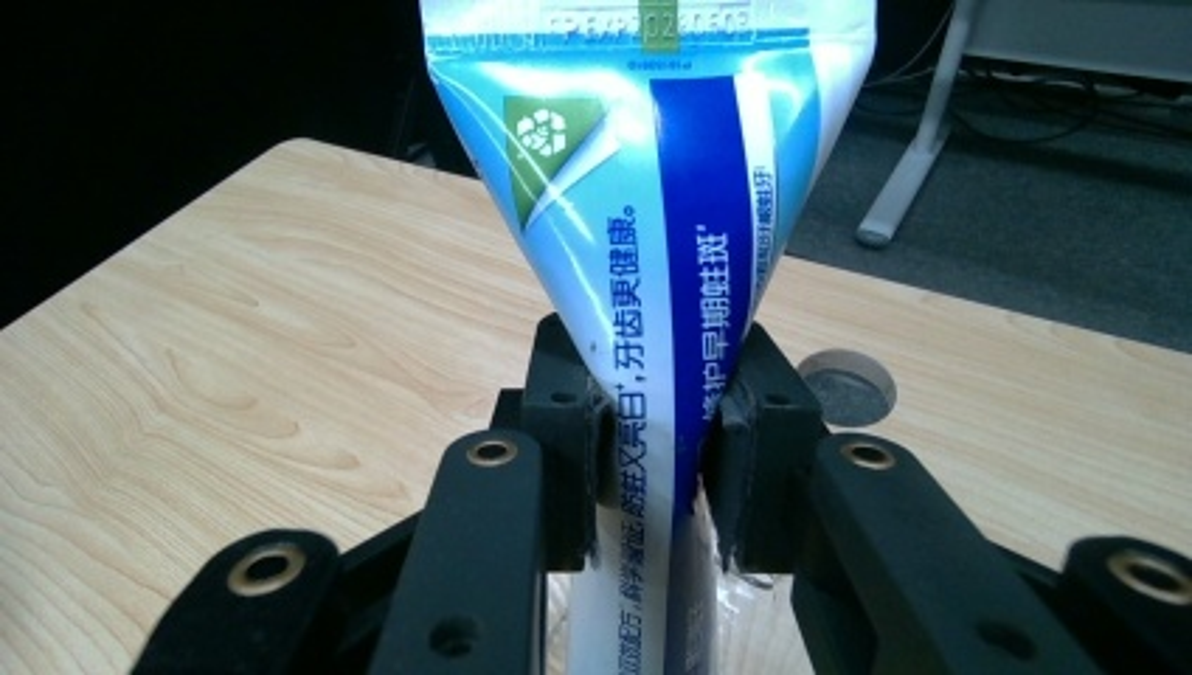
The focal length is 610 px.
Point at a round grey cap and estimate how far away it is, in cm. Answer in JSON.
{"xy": [847, 386], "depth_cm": 31.5}
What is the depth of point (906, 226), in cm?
127.5
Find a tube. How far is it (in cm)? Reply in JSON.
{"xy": [662, 282], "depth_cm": 7.3}
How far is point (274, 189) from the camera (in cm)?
52.8
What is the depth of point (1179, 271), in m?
1.098
